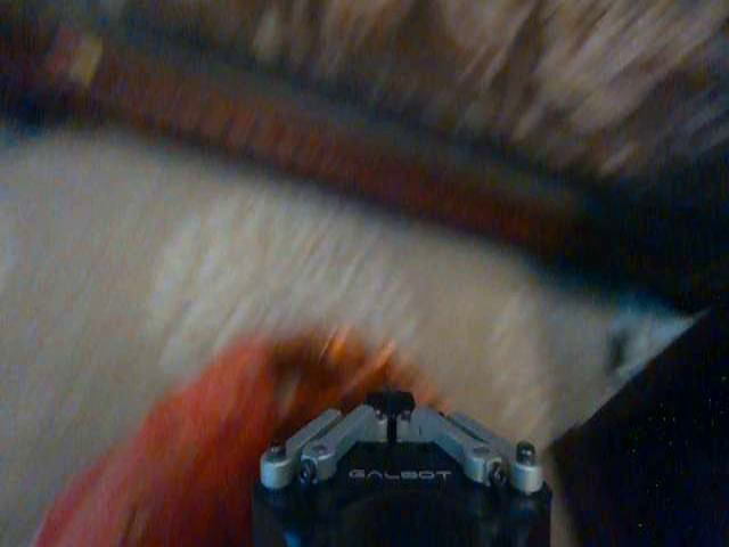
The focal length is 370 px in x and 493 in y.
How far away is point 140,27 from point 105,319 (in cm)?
28.7

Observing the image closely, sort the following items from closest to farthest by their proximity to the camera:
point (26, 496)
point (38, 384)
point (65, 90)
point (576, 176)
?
point (26, 496) → point (38, 384) → point (65, 90) → point (576, 176)

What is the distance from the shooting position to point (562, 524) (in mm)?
563

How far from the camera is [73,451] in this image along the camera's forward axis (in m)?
0.443

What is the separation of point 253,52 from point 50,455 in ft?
1.491

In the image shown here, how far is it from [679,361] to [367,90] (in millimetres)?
499

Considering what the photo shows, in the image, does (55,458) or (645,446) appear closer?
(55,458)

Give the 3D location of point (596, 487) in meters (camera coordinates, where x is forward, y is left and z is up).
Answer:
(0.532, -0.326, -0.227)

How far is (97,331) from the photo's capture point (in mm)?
480

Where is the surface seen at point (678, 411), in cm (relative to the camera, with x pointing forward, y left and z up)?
(45.6, -38.1, -12.5)

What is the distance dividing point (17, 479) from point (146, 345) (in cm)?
15.9

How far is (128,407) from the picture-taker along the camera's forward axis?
18.97 inches

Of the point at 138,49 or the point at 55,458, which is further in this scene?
the point at 138,49

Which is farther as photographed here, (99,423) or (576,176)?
(576,176)

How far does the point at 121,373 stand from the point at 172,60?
320 mm

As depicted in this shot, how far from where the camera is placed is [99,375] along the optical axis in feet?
1.573

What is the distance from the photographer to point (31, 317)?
488mm

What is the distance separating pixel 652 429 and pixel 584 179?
34.7 centimetres

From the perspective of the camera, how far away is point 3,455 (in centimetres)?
42.0

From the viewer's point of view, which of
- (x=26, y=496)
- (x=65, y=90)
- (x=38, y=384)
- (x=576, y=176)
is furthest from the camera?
(x=576, y=176)

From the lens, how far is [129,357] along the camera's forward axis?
48.0cm

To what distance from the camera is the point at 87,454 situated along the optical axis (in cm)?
44.5

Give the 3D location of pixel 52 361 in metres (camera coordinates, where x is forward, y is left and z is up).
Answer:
(0.478, 0.413, -0.082)
